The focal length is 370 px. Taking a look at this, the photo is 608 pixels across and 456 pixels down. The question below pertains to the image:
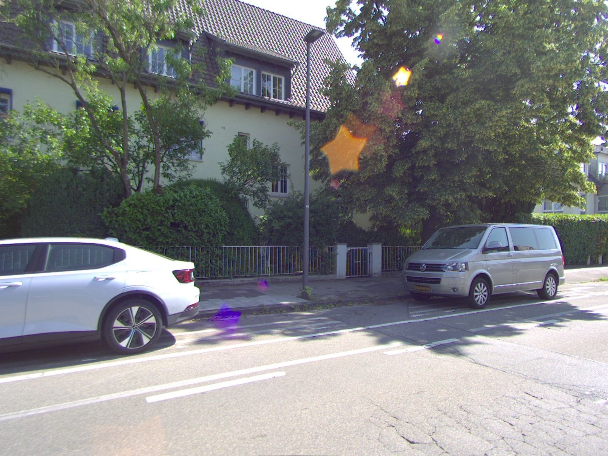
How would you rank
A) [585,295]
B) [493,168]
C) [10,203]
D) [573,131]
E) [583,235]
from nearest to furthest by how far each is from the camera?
1. [10,203]
2. [585,295]
3. [573,131]
4. [493,168]
5. [583,235]

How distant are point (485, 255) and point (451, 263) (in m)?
0.95

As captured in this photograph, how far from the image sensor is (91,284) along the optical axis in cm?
458

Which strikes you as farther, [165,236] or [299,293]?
[165,236]

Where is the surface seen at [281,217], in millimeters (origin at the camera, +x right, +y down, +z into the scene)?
(-729, -301, 11746)

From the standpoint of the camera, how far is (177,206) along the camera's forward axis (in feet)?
32.6

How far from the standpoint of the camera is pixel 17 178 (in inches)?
396

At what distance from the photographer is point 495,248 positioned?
29.1 feet

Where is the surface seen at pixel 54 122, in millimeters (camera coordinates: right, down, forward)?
(-7347, -2970, 10932)

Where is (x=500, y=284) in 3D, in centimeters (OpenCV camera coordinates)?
(464, 128, 891)

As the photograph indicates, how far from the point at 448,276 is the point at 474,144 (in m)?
5.46

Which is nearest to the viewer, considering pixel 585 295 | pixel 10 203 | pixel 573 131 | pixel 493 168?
pixel 10 203

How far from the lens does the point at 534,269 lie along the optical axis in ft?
31.8

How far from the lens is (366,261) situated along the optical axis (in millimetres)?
13657

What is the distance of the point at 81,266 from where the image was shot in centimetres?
454

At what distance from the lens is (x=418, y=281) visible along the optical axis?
8.86 meters

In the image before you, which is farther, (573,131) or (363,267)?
(363,267)

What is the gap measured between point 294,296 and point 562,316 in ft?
17.9

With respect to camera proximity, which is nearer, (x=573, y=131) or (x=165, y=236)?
(x=165, y=236)

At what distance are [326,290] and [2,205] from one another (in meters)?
7.94

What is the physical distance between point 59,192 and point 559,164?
687 inches

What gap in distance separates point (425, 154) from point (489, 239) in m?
4.50

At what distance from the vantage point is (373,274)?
13.5 m
